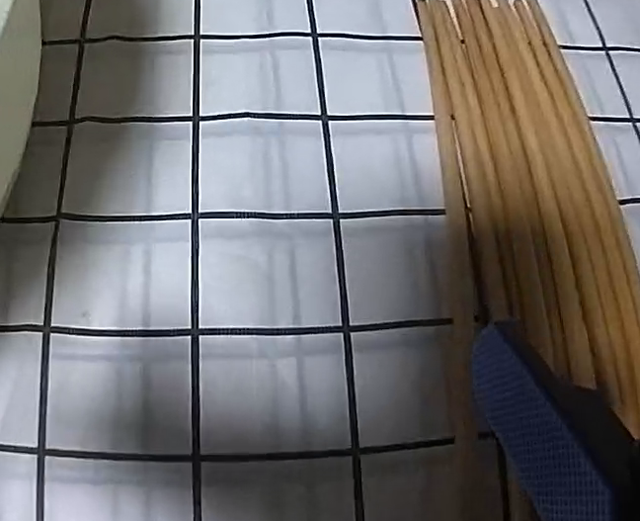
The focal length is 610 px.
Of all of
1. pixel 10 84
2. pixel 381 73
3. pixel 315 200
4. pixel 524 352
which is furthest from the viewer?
pixel 381 73

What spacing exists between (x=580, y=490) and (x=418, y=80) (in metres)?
0.183

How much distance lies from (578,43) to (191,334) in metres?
0.211

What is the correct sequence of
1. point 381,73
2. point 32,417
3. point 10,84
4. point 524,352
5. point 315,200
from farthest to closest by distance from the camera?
point 381,73, point 315,200, point 32,417, point 10,84, point 524,352

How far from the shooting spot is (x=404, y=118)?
22.1cm

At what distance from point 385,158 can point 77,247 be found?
11.1 centimetres

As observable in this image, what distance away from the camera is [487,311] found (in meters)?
0.199

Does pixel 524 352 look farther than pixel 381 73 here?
No

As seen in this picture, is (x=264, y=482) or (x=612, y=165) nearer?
(x=264, y=482)

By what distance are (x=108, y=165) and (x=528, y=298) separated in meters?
0.152

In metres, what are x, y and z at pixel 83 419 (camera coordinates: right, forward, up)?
(-0.069, 0.168, -0.050)

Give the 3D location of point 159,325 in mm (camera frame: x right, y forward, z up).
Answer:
(-49, 182, -21)

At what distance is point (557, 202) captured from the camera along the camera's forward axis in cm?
21.5

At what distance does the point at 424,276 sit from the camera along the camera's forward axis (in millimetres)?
200

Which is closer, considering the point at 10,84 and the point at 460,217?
the point at 10,84

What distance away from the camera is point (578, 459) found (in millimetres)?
79

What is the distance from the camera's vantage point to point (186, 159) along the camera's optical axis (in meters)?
0.203

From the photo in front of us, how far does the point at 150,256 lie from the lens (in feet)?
0.622

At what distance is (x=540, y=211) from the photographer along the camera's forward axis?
213 millimetres

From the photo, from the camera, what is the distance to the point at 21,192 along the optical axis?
0.190m

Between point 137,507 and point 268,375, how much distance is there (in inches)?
2.22

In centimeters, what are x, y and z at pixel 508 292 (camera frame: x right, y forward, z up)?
(6.5, 20.1, -1.2)

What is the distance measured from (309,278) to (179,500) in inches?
3.17
